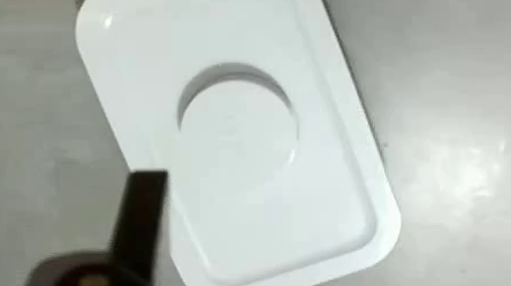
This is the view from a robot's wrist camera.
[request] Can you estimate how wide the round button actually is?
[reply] Around 53 mm, I'd say.
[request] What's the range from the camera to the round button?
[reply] 384 mm from the camera.
